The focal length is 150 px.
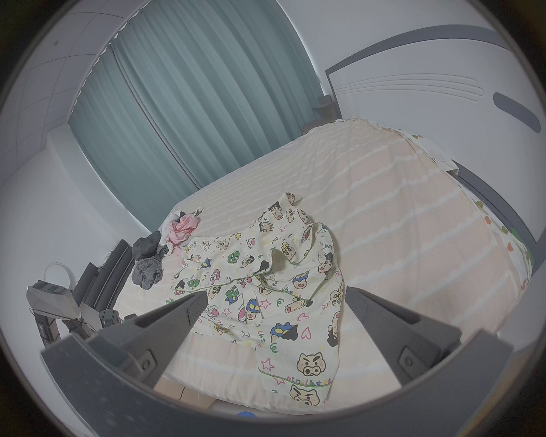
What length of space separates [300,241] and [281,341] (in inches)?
9.44

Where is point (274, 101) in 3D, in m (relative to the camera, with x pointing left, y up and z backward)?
(-0.016, 1.162, -1.225)

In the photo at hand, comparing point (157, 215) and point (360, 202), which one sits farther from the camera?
point (157, 215)

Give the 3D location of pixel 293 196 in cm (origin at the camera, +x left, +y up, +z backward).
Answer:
(-7.1, 7.3, -48.8)

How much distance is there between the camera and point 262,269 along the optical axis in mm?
374

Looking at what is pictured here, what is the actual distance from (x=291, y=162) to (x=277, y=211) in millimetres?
451

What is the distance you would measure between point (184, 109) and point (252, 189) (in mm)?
1286

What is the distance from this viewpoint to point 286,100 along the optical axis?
4.035 ft

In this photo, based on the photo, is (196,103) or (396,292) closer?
(396,292)

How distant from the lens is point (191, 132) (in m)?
1.320

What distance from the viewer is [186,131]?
1305mm

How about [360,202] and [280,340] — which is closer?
[280,340]

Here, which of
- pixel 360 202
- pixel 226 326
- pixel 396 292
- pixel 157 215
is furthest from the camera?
pixel 157 215

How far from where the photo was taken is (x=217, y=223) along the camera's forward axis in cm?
71.8

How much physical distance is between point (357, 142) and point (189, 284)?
0.790 meters

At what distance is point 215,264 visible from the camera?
477mm

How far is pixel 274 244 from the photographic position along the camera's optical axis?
0.410 m

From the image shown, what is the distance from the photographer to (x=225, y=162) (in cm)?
156.5

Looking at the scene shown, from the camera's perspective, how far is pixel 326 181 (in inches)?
18.76

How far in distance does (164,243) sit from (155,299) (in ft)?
1.057

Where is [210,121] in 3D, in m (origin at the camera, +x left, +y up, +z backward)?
(0.632, 0.991, -1.267)

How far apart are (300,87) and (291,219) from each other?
1521 mm

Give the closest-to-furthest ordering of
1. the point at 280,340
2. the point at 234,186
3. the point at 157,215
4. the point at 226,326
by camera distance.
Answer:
the point at 280,340
the point at 226,326
the point at 234,186
the point at 157,215
